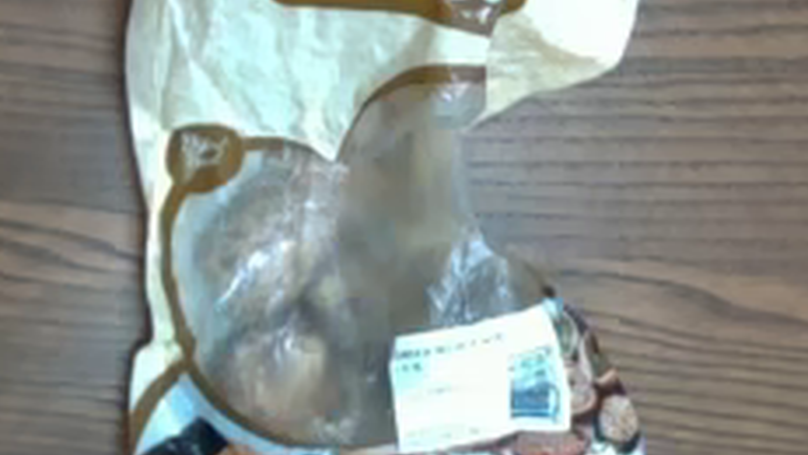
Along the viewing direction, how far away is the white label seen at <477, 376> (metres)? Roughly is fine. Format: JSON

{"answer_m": 0.31}

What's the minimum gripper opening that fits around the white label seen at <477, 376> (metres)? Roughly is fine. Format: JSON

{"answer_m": 0.03}

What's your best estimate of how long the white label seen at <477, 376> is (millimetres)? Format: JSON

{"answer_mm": 46}

